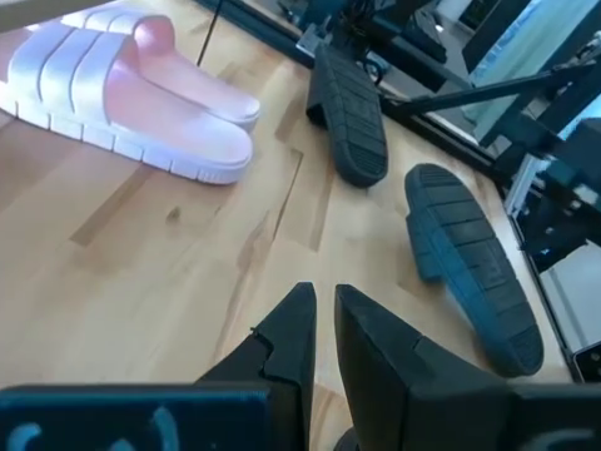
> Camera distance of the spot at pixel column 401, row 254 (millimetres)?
445 millimeters
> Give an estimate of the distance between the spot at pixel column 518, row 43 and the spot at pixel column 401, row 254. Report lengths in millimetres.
3602 millimeters
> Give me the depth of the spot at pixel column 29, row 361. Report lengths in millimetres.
204 millimeters
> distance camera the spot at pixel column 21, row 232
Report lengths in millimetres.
250 millimeters
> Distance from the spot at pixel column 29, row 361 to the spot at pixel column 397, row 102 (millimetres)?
675 millimeters
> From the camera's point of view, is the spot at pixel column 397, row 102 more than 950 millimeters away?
No
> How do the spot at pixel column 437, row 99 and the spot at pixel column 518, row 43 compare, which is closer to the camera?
The spot at pixel column 437, row 99
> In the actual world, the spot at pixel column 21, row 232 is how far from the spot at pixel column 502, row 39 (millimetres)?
3961 millimeters
